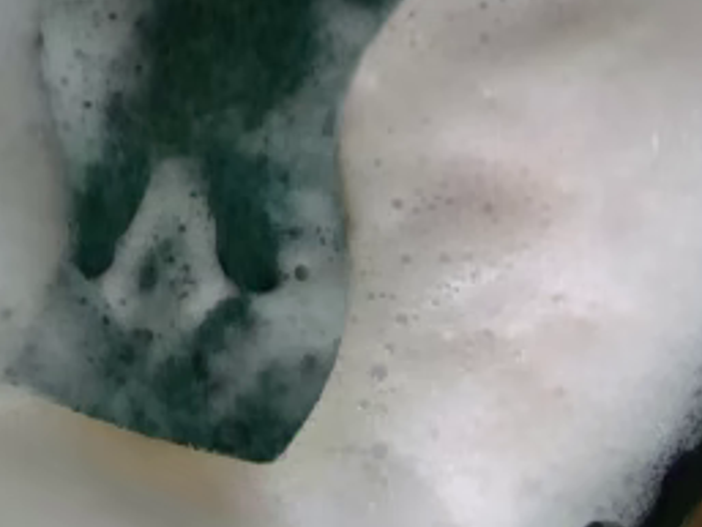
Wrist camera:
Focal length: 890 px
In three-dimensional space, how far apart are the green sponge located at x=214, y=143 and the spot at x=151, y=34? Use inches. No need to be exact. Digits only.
1

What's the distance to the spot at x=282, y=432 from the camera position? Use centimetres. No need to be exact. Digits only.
21

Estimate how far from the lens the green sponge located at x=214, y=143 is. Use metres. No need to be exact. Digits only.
0.18

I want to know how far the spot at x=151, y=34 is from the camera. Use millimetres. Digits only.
175

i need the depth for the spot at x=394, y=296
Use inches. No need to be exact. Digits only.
8

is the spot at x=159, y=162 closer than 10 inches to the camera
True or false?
True

